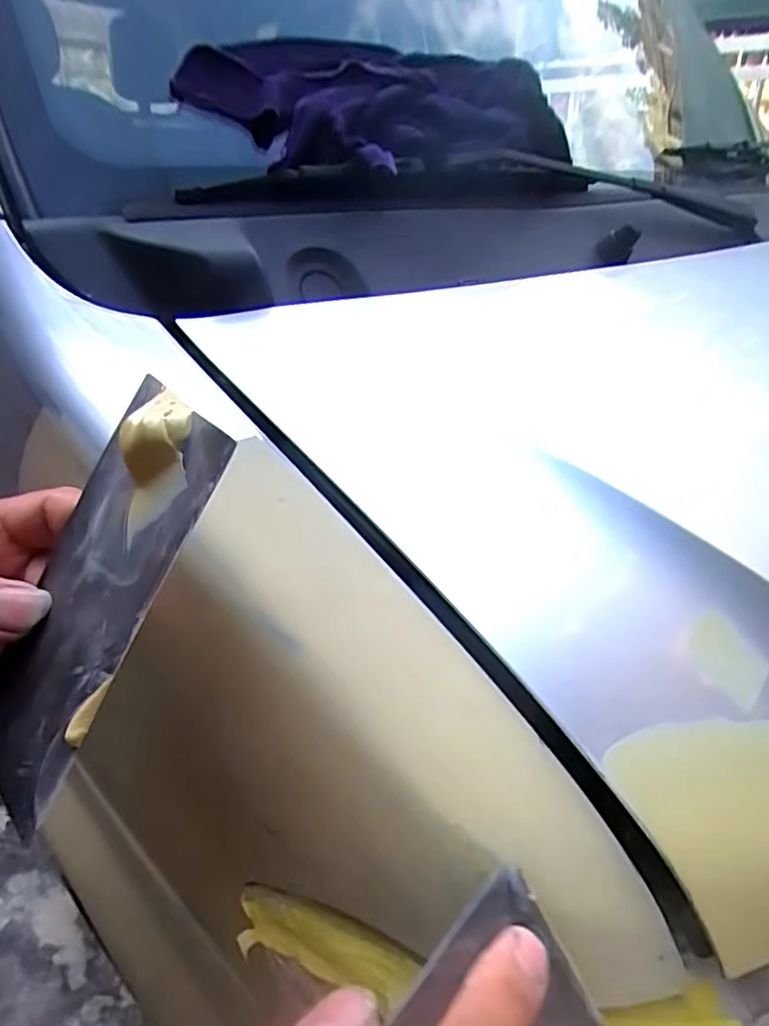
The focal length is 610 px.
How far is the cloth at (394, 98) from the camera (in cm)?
44.0
